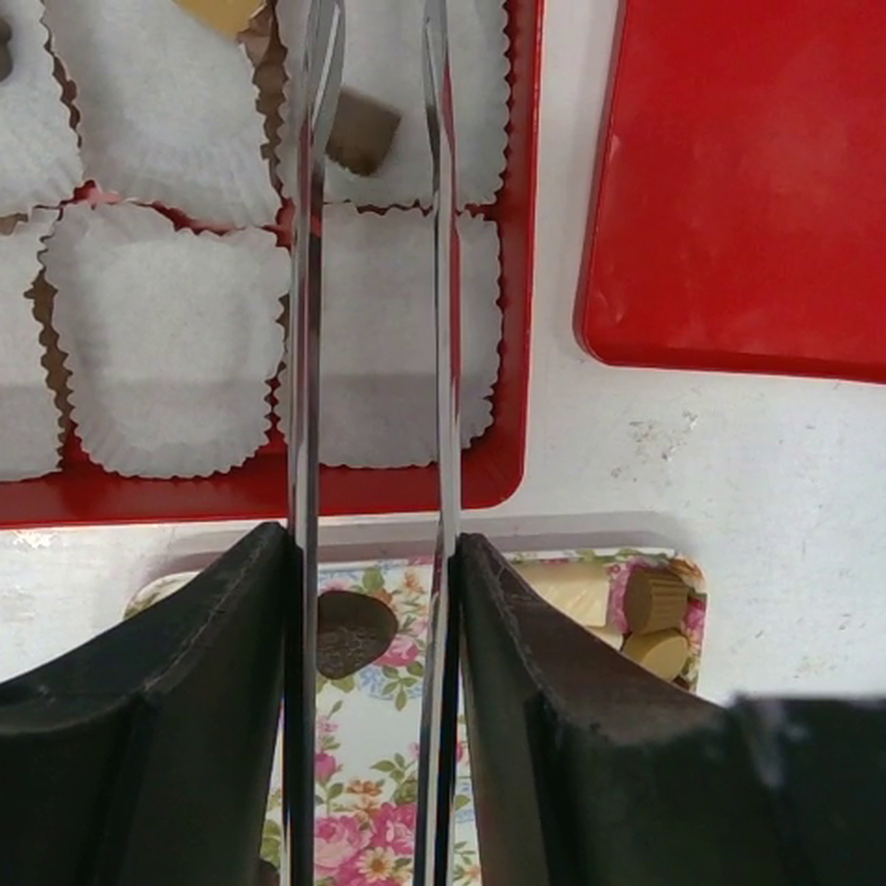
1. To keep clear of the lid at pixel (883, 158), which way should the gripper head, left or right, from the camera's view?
left
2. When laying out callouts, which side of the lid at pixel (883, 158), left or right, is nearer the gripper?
left
